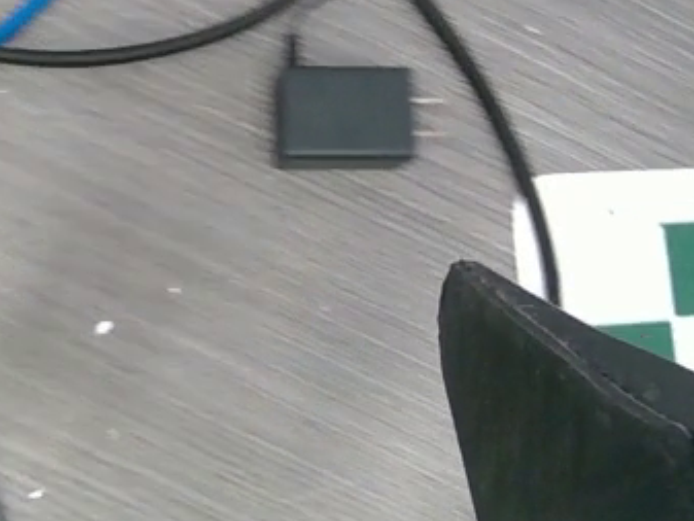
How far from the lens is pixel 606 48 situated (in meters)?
0.375

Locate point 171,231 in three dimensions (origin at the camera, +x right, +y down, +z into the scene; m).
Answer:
(-0.066, -0.011, 0.328)

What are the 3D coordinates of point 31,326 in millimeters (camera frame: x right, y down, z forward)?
(-114, 24, 313)

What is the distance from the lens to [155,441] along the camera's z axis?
1.052ft

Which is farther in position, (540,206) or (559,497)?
(540,206)

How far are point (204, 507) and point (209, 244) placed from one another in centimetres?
9.4

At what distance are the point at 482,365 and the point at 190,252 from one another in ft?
0.696

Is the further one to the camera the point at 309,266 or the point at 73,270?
the point at 309,266

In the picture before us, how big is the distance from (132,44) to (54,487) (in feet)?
0.544

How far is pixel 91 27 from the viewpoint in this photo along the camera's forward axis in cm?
32.6

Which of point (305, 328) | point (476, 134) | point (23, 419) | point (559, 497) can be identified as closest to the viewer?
point (559, 497)

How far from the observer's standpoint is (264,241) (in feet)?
1.103

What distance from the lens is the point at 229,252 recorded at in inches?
13.09

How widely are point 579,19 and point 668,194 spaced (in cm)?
7.8

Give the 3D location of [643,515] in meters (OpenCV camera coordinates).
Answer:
(0.026, 0.023, 0.088)

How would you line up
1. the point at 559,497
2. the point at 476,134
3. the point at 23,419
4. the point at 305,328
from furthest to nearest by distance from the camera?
the point at 476,134, the point at 305,328, the point at 23,419, the point at 559,497

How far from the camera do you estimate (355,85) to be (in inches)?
12.67

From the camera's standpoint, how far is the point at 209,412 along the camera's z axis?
12.84 inches

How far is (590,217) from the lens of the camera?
1.201 ft

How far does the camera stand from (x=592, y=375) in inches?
3.93

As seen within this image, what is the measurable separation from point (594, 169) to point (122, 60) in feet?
0.622

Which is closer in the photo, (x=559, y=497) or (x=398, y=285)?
(x=559, y=497)
